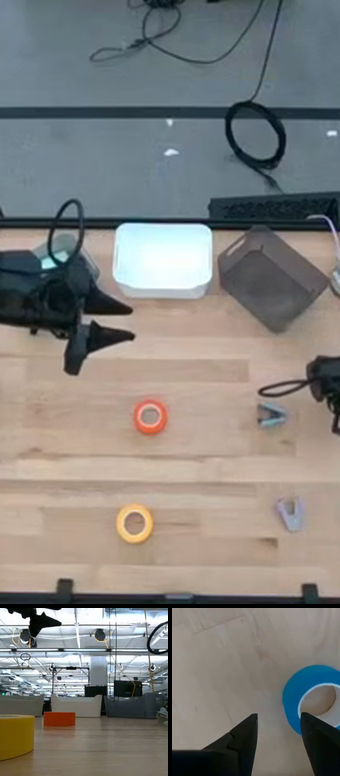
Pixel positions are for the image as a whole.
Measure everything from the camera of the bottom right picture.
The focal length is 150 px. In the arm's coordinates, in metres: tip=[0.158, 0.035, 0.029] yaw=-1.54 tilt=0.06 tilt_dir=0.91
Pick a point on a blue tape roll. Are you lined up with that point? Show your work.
Blue tape roll: at (322, 699)
Spot straight below the gripper: (276, 699)
Offset right in the picture ≈ 0.044 m
Offset up in the picture ≈ 0.001 m
Picture right, in the arm's axes = (cos(yaw), sin(yaw)) = (cos(-1.54), sin(-1.54)) = (0.031, -1.000)
Picture up, in the arm's axes = (-sin(yaw), cos(yaw)) = (1.000, 0.031)
Move = offset right · picture right + offset up · picture up = 0.044 · (0.031, -1.000) + 0.001 · (1.000, 0.031) = (0.002, -0.044) m
Goal = tip + move = (0.158, 0.035) + (0.002, -0.044) = (0.160, -0.009) m
Length of the move = √(0.002² + (-0.044)²) = 0.044 m
Lined up (within 0.02 m)? 0.044 ≥ 0.02, so no
